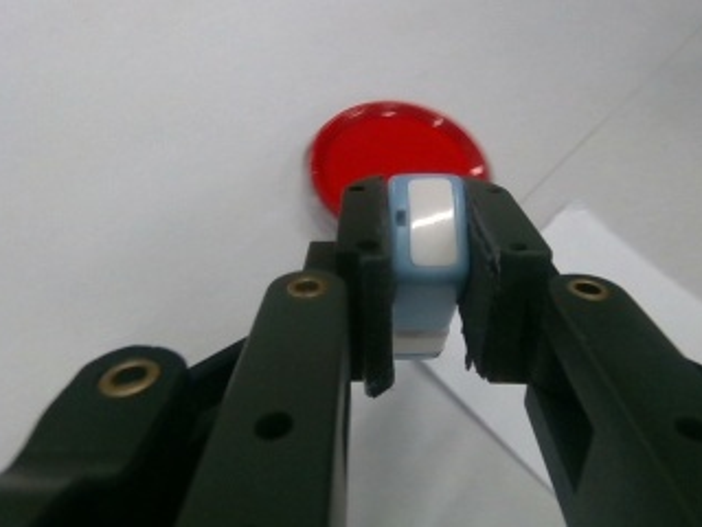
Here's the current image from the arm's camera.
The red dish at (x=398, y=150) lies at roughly 20.3 centimetres from the camera.
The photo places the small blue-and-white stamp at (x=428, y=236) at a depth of 10.1 centimetres.
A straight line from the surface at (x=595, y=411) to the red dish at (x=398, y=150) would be 15.9 centimetres long.
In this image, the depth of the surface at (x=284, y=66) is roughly 24.4 centimetres.
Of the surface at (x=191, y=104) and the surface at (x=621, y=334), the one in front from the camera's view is the surface at (x=621, y=334).
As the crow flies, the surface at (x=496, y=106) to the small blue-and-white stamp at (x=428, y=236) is 16.9 centimetres.
